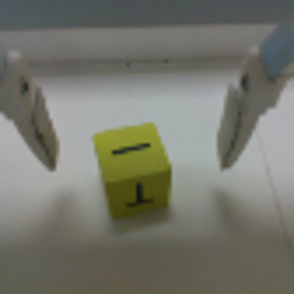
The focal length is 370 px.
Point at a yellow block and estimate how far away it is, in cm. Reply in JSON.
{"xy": [134, 166], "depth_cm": 17.6}
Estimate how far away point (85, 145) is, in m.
0.241
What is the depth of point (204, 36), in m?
0.280
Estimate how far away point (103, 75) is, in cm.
28.2
